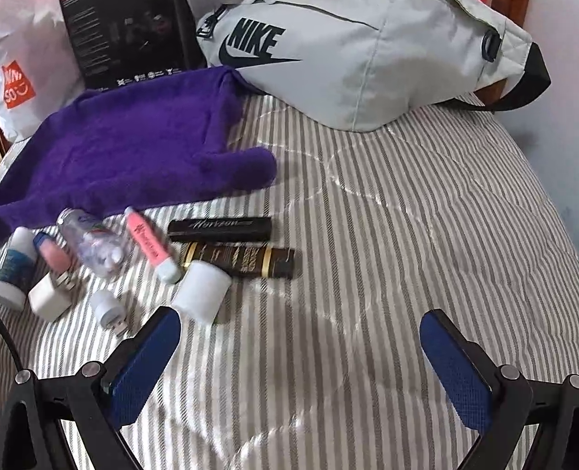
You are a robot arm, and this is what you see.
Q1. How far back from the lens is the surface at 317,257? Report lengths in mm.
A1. 197 millimeters.

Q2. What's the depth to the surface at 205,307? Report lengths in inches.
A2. 6.2 inches.

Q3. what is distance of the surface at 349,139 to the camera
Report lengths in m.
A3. 0.275 meters.

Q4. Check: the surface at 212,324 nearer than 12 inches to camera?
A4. Yes.

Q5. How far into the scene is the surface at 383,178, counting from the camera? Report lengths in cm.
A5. 24.0 centimeters.

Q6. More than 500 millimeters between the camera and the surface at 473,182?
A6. No.

